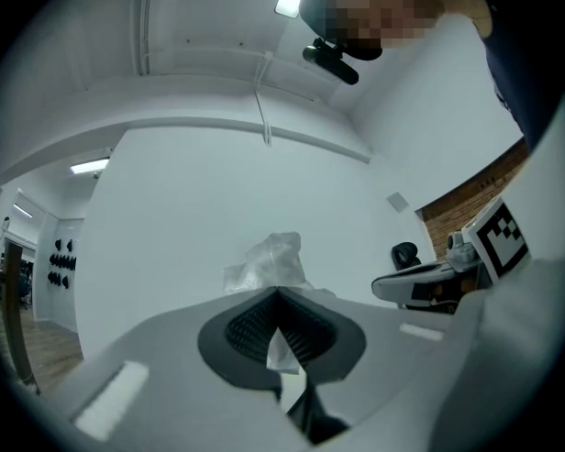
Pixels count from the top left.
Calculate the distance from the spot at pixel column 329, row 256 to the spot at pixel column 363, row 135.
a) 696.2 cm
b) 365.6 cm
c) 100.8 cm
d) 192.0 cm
d)

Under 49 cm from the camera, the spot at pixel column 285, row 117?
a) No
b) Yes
a)

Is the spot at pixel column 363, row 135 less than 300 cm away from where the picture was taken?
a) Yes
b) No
a)

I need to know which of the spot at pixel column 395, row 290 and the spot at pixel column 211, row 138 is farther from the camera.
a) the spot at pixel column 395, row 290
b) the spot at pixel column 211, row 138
b)

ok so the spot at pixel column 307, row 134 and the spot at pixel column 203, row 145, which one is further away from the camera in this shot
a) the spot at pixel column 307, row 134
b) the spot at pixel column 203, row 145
a)

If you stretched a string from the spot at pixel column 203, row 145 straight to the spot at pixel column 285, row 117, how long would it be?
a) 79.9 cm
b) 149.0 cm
a)

